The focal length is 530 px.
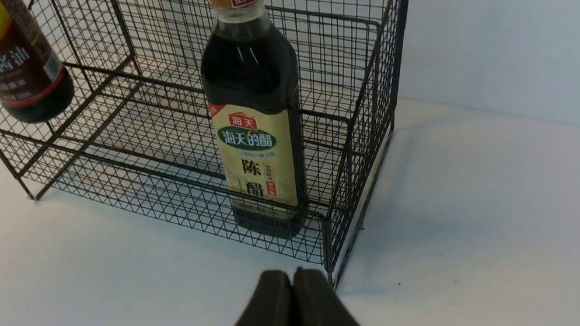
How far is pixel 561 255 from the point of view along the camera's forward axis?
0.499m

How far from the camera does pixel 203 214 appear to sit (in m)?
0.563

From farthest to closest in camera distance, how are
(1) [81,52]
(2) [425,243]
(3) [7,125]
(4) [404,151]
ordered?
(1) [81,52] → (3) [7,125] → (4) [404,151] → (2) [425,243]

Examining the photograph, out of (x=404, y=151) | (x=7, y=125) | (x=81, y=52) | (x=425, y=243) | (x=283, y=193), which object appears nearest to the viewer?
(x=283, y=193)

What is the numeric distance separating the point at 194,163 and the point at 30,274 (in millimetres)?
210

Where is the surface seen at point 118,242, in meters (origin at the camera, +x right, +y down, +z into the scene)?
(-0.180, 0.084, 0.552)

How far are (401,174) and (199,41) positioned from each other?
333 mm

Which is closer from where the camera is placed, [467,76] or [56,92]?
[56,92]

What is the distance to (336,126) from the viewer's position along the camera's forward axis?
0.624 m

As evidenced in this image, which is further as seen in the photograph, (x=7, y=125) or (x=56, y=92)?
(x=7, y=125)

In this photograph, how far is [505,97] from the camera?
2.030 feet

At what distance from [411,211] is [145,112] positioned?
1.205 feet

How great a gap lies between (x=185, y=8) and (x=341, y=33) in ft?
0.686

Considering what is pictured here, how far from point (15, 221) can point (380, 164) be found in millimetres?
415

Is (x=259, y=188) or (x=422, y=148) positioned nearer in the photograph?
(x=259, y=188)

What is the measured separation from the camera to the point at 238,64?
1.174 ft

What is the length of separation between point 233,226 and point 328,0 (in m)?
0.277

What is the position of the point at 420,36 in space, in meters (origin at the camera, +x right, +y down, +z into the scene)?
(0.146, -0.142, 0.602)

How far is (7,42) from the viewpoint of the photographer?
1.391 ft

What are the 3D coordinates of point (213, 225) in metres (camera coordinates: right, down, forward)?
(-0.081, 0.066, 0.556)

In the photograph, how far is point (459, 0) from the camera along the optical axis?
1.827 feet

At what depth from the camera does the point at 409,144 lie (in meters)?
0.615

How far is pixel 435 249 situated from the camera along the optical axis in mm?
514
